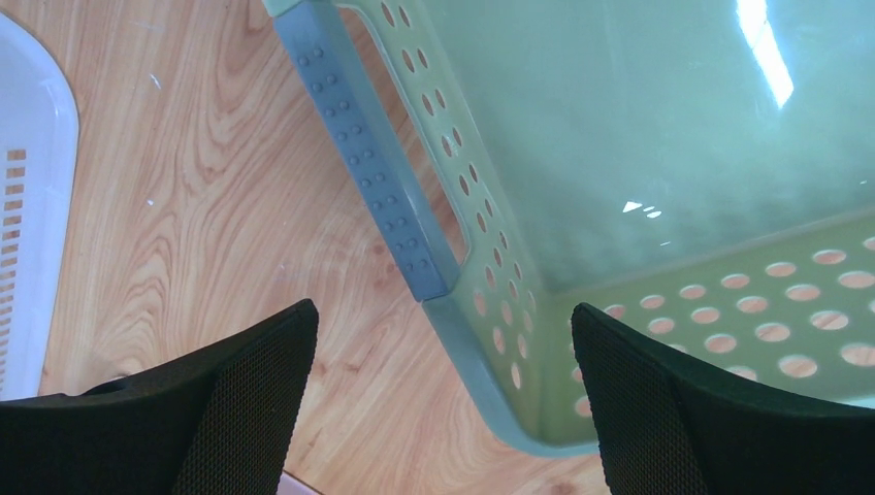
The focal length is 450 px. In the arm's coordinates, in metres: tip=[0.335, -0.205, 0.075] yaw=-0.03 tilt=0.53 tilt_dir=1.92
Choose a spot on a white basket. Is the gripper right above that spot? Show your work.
White basket: pixel (37, 105)
Going straight down, the gripper lands at: (474, 243)
Gap right in the picture ≈ -0.211 m
Gap up in the picture ≈ 0.057 m
Picture right, in the arm's axes = (cos(yaw), sin(yaw)) = (cos(-0.03), sin(-0.03)) = (1.000, -0.030)
Picture up, in the arm's axes = (-sin(yaw), cos(yaw)) = (0.030, 1.000)
Move = gap right * picture right + gap up * picture up = -0.211 * (1.000, -0.030) + 0.057 * (0.030, 1.000) = (-0.209, 0.063) m
Goal = tip + move = (0.335, -0.205) + (-0.209, 0.063) = (0.126, -0.142) m
Length of the move = sqrt((-0.209)^2 + 0.063^2) = 0.218 m
Lined up (within 0.02 m)? 0.218 >= 0.02, so no
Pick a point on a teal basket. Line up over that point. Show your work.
Teal basket: pixel (645, 129)
Going straight down, the gripper lands at: (474, 243)
Gap right in the picture ≈ 0.065 m
Gap up in the picture ≈ 0.054 m
Picture right, in the arm's axes = (cos(yaw), sin(yaw)) = (cos(-0.03), sin(-0.03)) = (1.000, -0.030)
Picture up, in the arm's axes = (-sin(yaw), cos(yaw)) = (0.030, 1.000)
Move = gap right * picture right + gap up * picture up = 0.065 * (1.000, -0.030) + 0.054 * (0.030, 1.000) = (0.067, 0.052) m
Goal = tip + move = (0.335, -0.205) + (0.067, 0.052) = (0.402, -0.153) m
Length of the move = sqrt(0.067^2 + 0.052^2) = 0.085 m
Lined up already (within 0.02 m)? 0.085 >= 0.02, so no
